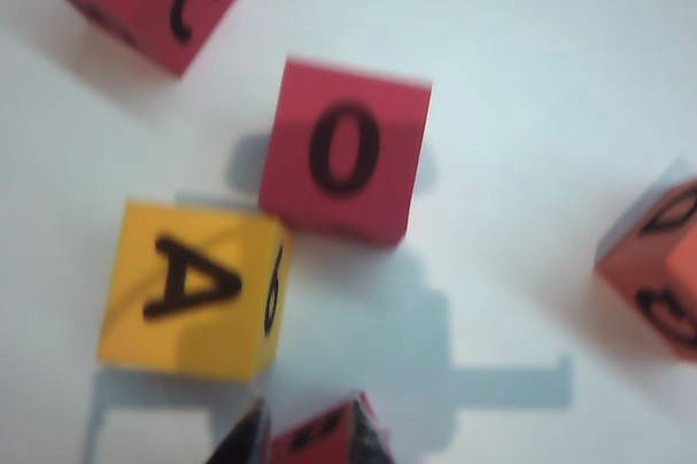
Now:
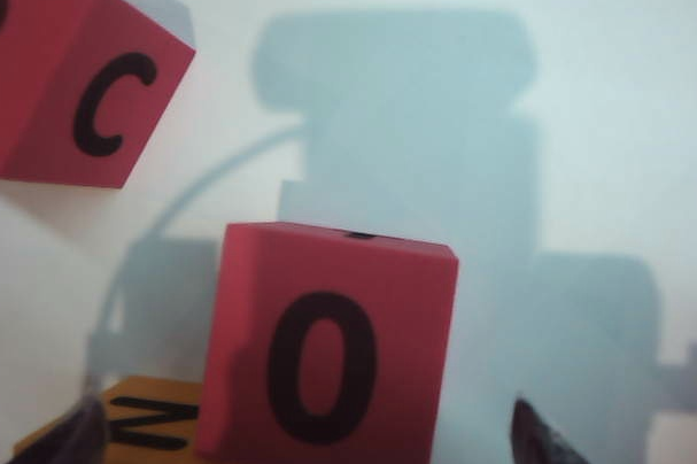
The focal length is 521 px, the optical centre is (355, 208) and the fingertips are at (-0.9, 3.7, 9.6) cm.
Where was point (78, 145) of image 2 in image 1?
[171, 25]
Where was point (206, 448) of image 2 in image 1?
[266, 200]
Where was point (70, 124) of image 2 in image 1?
[172, 4]
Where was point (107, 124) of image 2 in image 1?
[188, 16]
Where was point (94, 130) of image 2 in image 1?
[181, 17]
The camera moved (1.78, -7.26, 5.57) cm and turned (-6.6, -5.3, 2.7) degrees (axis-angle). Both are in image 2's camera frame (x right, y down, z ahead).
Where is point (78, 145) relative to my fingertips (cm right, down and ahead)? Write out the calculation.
Same point in image 1: (171, 25)
Lens distortion: small
Without the rotation = (171, 25) rotated by (6.6, 5.3, -2.7) degrees = (207, -31)
Disparity in y = -31 - 145 = -176 px
Pixels from centre = -31 - 208 = -239 px
Depth = (focal length * move down - pixels from centre * move ahead) / disparity = (521 * (-7.26) - (-239) * 5.57) / (-176) = (-3782.46 - (-1331.23)) / (-176) = -2451.23 / (-176) = 13.9 cm
Right of the camera = (x - centre x) * depth / focal length = (78 - 355) * 13.9 / 521 = -7.4 cm
Down from the camera = (y - centre y) * depth / focal length = (145 - 208) * 13.9 / 521 = -1.7 cm
From the fingertips = (right, down, depth) - fingertips = (-7.4, -1.7, 13.9) - (-0.9, 3.7, 9.6) = (-6.5, -5.4, 4.3) cm
Between the fingers? no
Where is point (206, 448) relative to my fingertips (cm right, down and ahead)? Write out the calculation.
Same point in image 1: (266, 200)
Lens distortion: small
Without the rotation = (266, 200) rotated by (6.6, 5.3, -2.7) degrees = (313, 143)
Disparity in y = 143 - 448 = -305 px
Pixels from centre = 143 - 208 = -65 px
Depth = (focal length * move down - pixels from centre * move ahead) / disparity = (521 * (-7.26) - (-65) * 5.57) / (-305) = (-3782.46 - (-362.05)) / (-305) = -3420.41 / (-305) = 11.2 cm
Right of the camera = (x - centre x) * depth / focal length = (206 - 355) * 11.2 / 521 = -3.2 cm
Down from the camera = (y - centre y) * depth / focal length = (448 - 208) * 11.2 / 521 = 5.2 cm
From the fingertips = (right, down, depth) - fingertips = (-3.2, 5.2, 11.2) - (-0.9, 3.7, 9.6) = (-2.3, 1.5, 1.6) cm
Between the fingers? no
